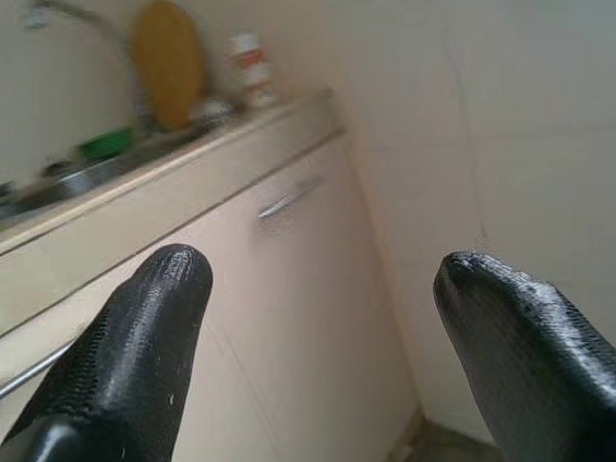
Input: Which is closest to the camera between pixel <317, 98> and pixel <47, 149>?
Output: Pixel <317, 98>.
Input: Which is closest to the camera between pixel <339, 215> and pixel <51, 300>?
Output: Pixel <51, 300>.
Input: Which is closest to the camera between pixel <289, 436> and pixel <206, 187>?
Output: Pixel <206, 187>.
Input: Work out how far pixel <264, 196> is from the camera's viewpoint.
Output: Approx. 26.8in.
